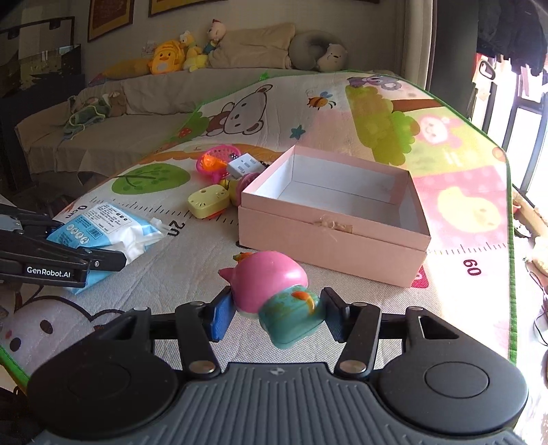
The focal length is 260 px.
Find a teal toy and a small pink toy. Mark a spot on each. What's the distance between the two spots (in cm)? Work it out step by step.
Teal toy: at (291, 316), depth ≈ 11.4 cm
Small pink toy: at (259, 275), depth ≈ 13.0 cm
Offset in the image plane ≈ 2.3 cm
Depth offset = 13.0 - 11.4 = 1.6 cm
Total distance = sqrt(offset in the image plane^2 + depth offset^2) = sqrt(2.3^2 + 1.6^2) = 2.8 cm
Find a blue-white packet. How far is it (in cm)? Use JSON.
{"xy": [105, 227], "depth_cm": 18.5}
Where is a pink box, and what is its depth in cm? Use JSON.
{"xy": [341, 235], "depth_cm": 24.1}
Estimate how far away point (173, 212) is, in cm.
34.6
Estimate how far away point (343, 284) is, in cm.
25.3
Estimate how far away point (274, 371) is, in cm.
5.5
